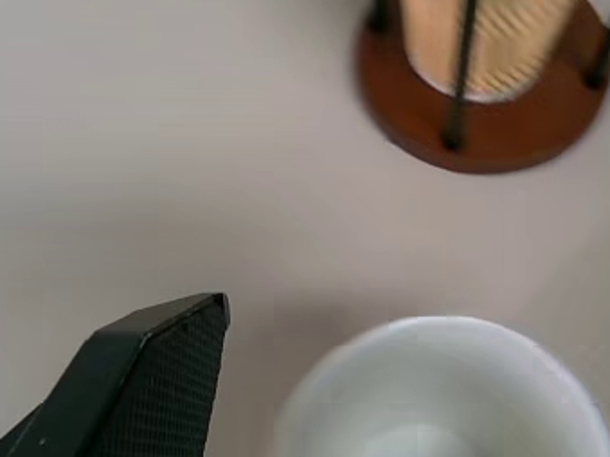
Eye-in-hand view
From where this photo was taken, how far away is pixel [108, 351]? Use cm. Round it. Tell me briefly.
Pixel [108, 351] has a depth from the camera of 8 centimetres.
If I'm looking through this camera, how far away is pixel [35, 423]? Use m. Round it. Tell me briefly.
The depth of pixel [35, 423] is 0.07 metres.
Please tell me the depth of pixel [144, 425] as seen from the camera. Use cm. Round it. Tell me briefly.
The distance from the camera to pixel [144, 425] is 7 centimetres.
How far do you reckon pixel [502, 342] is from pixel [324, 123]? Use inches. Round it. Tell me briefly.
In the real scene, pixel [502, 342] and pixel [324, 123] are separated by 6 inches, point to point.
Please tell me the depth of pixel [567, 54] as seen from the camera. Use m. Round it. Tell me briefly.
The camera is separated from pixel [567, 54] by 0.28 metres.
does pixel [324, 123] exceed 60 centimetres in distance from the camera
no
